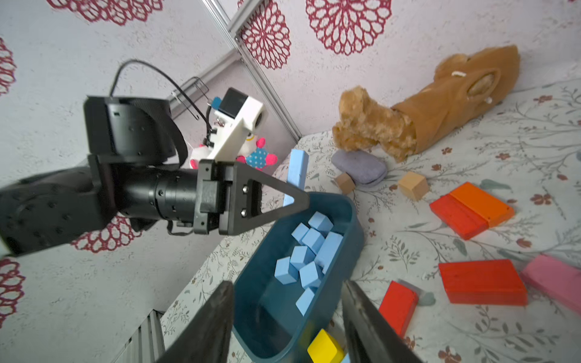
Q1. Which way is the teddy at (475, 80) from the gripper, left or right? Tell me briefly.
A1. Right, no doubt.

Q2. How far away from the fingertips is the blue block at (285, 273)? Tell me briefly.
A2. My estimate: 10.6 inches.

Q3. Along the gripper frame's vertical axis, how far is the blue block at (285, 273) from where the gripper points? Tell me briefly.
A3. It's 8.0 inches down in the gripper's frame.

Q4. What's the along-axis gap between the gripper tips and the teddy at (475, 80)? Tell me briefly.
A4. Approx. 9.5 inches.

